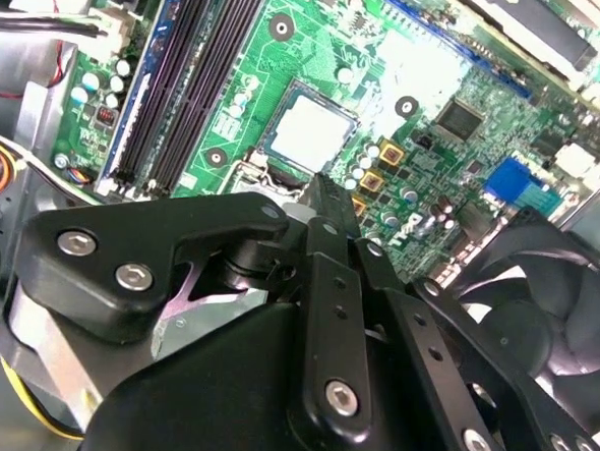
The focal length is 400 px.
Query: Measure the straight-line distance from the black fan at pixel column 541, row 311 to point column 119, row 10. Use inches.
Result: Estimated: 8.6 inches.
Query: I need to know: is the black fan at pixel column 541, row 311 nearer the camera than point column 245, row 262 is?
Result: no
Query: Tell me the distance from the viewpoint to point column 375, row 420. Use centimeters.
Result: Roughly 7.2 centimeters from the viewpoint.
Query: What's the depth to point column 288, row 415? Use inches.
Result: Approximately 2.6 inches.
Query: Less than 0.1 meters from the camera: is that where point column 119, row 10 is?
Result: no
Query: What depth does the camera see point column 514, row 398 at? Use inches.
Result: Roughly 3.7 inches from the viewpoint.
